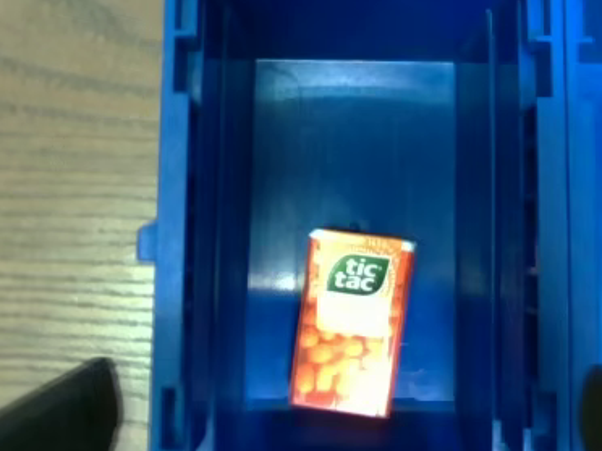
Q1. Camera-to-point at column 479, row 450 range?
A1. 16.1 centimetres.

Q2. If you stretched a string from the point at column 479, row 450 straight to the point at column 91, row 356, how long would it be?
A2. 14.8 centimetres.

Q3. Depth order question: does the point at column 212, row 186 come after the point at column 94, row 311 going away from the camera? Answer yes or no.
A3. No.

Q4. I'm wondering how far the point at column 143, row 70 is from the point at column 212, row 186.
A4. 9.9 centimetres.

